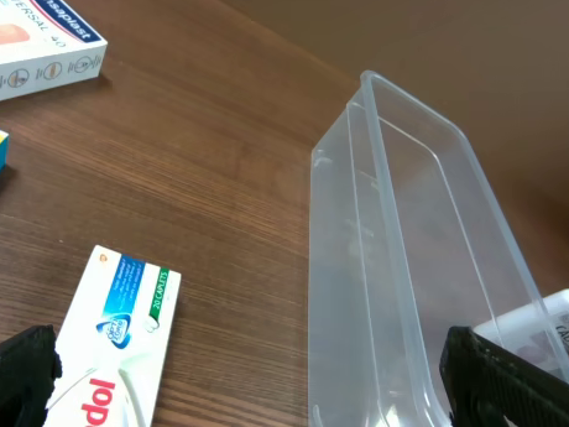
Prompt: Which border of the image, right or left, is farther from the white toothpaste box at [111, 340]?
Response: Right

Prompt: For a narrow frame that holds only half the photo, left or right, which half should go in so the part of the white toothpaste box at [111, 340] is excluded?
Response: Right

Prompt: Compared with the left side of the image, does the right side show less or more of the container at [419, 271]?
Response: More

